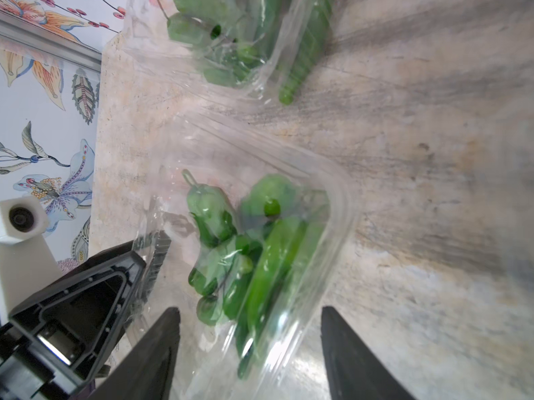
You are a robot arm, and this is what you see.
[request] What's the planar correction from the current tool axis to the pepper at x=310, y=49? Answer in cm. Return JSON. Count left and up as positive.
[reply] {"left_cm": -4, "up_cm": 10}
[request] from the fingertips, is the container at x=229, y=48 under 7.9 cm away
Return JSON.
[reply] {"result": false}
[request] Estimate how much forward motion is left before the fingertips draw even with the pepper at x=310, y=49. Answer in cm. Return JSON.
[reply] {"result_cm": 10}
